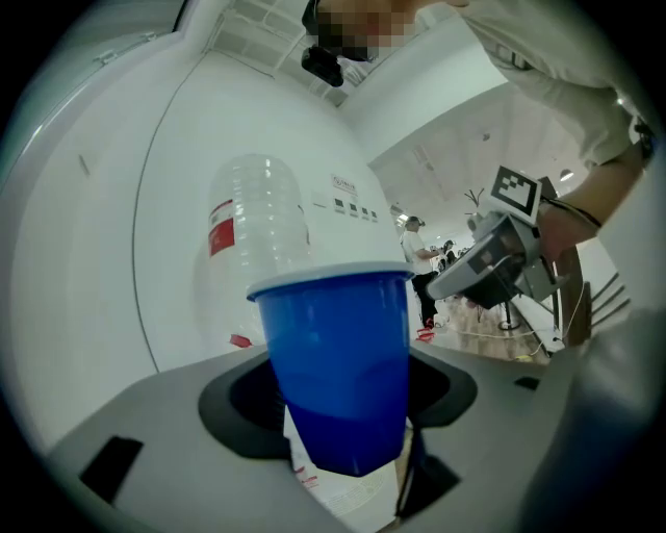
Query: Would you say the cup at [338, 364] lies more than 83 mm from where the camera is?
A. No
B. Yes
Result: A.
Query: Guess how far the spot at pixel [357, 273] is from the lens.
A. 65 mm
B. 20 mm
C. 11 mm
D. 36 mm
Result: A.
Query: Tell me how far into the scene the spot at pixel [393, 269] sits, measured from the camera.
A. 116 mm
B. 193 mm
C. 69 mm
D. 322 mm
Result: C.
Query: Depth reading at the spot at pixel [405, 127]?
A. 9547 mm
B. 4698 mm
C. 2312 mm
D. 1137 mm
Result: D.
